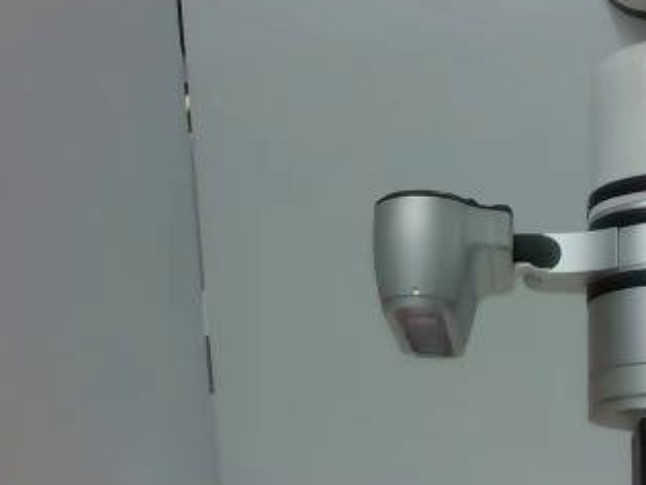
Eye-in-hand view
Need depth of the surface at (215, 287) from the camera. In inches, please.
36.6 in
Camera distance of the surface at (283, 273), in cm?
91.2 cm
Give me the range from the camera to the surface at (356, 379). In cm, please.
89.3 cm
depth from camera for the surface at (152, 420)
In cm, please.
84.8 cm
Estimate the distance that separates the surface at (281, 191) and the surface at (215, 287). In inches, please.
3.5 in
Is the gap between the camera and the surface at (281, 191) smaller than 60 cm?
nope
